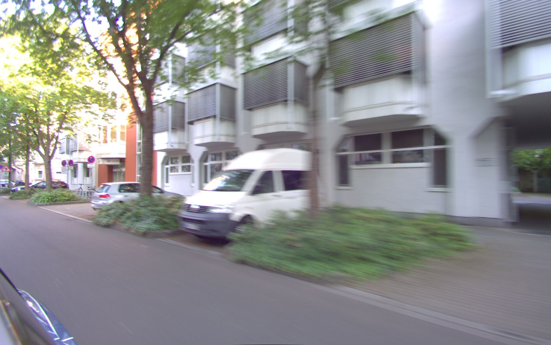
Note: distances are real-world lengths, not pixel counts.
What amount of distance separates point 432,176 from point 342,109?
4.04 metres

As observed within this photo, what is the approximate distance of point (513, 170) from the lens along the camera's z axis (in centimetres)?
887

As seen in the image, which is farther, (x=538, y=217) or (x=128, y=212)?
(x=538, y=217)

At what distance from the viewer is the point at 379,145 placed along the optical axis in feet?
34.9

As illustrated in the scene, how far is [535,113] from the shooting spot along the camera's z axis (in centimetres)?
892

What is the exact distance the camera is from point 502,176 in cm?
824

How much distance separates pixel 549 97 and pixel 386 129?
419 centimetres

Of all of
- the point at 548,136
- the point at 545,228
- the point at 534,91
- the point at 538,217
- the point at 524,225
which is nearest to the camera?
the point at 534,91

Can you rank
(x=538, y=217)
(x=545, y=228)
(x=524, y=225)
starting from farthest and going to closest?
(x=538, y=217) > (x=524, y=225) > (x=545, y=228)

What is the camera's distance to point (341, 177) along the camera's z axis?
1163 centimetres

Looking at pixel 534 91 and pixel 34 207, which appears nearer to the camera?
pixel 534 91

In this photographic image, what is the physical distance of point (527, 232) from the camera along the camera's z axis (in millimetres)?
7517

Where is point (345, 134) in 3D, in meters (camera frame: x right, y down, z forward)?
(2.93, -1.41, 11.28)

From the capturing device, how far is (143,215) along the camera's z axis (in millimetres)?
8729

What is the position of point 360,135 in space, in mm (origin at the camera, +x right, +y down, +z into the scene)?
(3462, -1344, 11059)

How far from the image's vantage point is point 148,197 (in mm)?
10246

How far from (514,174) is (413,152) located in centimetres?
343

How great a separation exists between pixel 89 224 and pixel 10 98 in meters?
12.3

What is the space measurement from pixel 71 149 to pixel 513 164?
37.6 meters

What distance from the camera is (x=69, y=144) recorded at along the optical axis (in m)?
33.4

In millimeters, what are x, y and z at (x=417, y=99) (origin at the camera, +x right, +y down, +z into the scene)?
(4268, -2039, 8373)

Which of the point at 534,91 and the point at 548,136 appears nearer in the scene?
the point at 534,91

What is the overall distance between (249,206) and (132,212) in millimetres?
4968
